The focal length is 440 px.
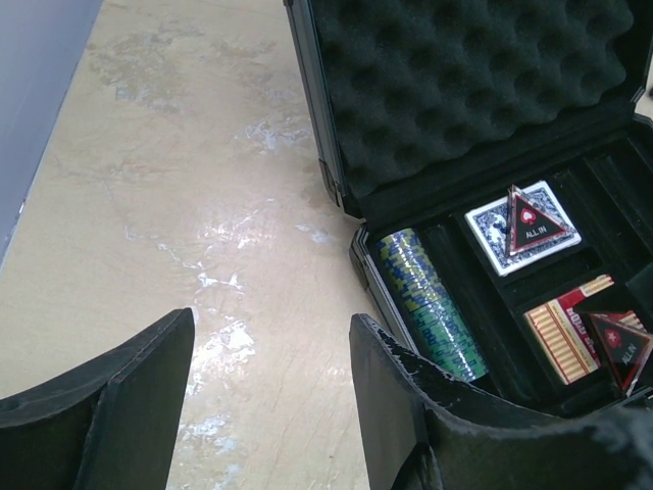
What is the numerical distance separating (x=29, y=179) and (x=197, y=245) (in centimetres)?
18.8

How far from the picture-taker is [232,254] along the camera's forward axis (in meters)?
0.41

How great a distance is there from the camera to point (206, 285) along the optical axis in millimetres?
400

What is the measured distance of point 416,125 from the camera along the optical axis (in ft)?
1.23

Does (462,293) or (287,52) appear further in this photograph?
(287,52)

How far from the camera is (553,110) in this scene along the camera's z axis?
42.8 centimetres

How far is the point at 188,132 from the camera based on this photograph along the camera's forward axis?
44.8 centimetres

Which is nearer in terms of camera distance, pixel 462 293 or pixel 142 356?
pixel 142 356

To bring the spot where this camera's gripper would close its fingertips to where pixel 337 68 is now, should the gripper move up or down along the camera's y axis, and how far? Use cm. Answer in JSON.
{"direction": "up", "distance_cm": 15.4}

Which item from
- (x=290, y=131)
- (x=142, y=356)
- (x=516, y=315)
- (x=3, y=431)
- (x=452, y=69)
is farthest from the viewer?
(x=290, y=131)

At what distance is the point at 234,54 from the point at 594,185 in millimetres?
398

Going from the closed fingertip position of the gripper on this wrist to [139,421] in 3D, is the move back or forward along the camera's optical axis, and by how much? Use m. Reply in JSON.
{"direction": "back", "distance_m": 0.056}

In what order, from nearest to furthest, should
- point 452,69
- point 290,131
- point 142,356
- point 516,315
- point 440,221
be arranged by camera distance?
point 142,356 → point 452,69 → point 516,315 → point 440,221 → point 290,131

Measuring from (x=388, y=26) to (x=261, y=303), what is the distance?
9.83 inches

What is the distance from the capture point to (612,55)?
16.88 inches

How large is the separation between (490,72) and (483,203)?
0.378 ft

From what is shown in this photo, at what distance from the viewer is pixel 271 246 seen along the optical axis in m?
0.42

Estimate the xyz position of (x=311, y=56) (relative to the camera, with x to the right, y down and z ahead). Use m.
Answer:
(-0.011, -0.132, 0.307)

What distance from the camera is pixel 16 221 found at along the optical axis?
1.321 ft

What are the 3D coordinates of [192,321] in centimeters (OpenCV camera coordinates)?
(-4.5, 2.5, 14.3)

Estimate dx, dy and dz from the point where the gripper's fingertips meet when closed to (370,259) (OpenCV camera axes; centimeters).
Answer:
(5.5, -1.3, 22.4)

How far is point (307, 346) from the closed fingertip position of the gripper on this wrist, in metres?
0.25

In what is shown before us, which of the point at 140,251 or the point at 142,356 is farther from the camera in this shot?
the point at 140,251

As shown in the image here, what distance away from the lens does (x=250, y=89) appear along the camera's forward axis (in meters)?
0.47

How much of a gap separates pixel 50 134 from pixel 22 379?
0.25 m

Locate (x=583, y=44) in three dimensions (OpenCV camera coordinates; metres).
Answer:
(0.227, -0.178, 0.407)

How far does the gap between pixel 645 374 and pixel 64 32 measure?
24.90 inches
